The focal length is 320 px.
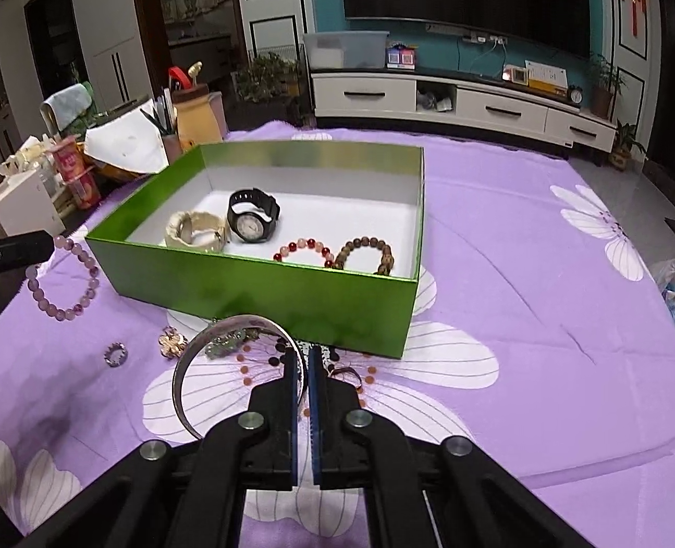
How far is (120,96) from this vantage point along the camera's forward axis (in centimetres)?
204.6

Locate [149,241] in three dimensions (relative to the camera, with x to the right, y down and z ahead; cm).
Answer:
(-20.2, -3.5, 30.3)

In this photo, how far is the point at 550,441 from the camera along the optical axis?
0.155 meters

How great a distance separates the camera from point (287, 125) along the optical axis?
1.869ft

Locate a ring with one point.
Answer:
(117,354)

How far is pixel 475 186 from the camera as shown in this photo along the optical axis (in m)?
0.396

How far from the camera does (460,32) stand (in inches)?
58.16

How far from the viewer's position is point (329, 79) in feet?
5.237

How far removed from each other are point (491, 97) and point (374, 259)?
1.783 m

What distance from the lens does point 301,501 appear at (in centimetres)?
14.5

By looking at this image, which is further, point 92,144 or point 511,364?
point 92,144

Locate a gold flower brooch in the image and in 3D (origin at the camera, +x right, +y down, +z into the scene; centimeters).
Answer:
[172, 344], at (-12.1, 5.3, 21.2)

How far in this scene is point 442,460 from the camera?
0.221 feet

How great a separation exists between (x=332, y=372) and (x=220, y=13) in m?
4.334

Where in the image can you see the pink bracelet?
[64,313]

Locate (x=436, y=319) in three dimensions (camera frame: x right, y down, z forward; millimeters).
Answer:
(77, 35, 238)

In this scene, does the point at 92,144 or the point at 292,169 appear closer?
the point at 292,169

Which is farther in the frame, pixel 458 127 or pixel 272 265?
pixel 458 127

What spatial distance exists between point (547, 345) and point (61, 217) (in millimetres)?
703

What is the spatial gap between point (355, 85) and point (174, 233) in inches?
67.02
